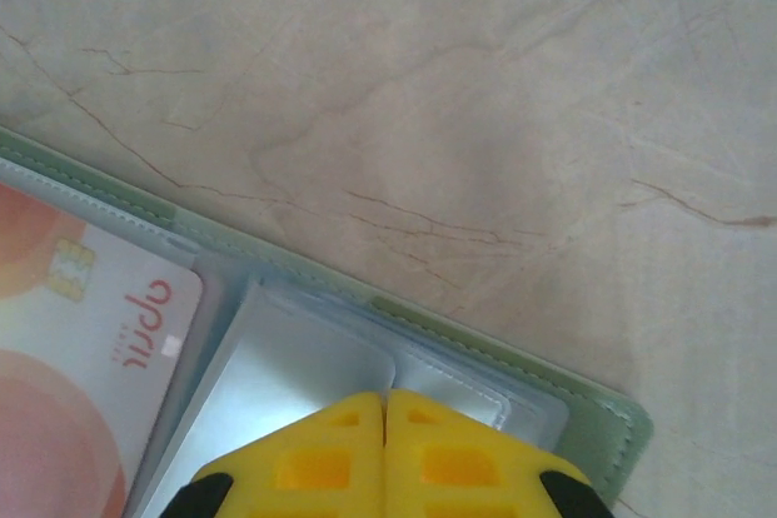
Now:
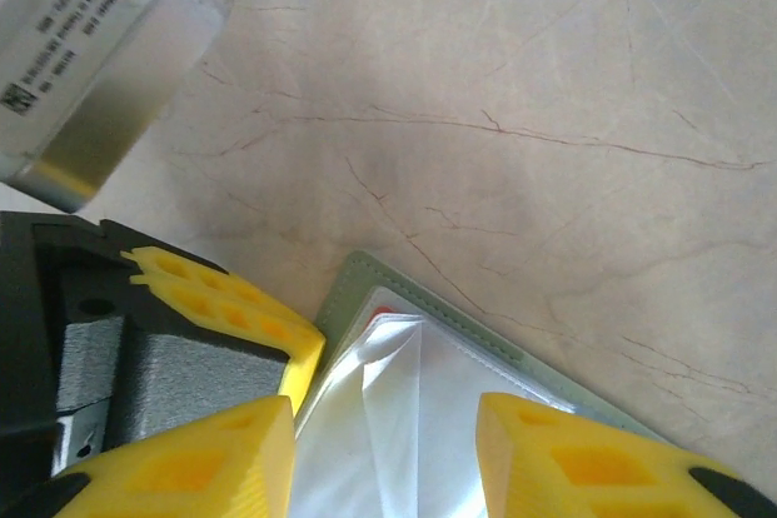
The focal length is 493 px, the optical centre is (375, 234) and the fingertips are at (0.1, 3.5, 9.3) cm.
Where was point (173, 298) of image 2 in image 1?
out of view
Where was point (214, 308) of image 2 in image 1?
out of view
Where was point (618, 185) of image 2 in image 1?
out of view
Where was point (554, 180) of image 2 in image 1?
out of view
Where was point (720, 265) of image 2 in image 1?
[450, 79]
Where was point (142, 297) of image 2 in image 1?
out of view
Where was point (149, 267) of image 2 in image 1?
out of view
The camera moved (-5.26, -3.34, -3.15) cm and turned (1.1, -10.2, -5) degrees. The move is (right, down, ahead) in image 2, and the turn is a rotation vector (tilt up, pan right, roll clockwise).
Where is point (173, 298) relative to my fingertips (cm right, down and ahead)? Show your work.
Match in image 1: out of view, so can't triangulate
Depth by eye ~ 11.0 cm
Right of the camera = (x - centre x) * depth / focal length = (173 - 375) * 11.0 / 493 = -4.5 cm
Down from the camera = (y - centre y) * depth / focal length = (298 - 234) * 11.0 / 493 = 1.4 cm
From the fingertips = (right, down, depth) - fingertips = (-4.5, 1.4, 11.0) - (0.1, 3.5, 9.3) = (-4.6, -2.1, 1.7) cm
Between the fingers? no
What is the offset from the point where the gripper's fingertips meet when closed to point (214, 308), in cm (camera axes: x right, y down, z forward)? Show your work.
Match in image 1: out of view, so can't triangulate
Depth by eye ~ 11.8 cm
Right of the camera = (x - centre x) * depth / focal length = (214 - 375) * 11.8 / 493 = -3.9 cm
Down from the camera = (y - centre y) * depth / focal length = (308 - 234) * 11.8 / 493 = 1.8 cm
From the fingertips = (right, down, depth) - fingertips = (-3.9, 1.8, 11.8) - (0.1, 3.5, 9.3) = (-4.0, -1.7, 2.5) cm
Between the fingers? no
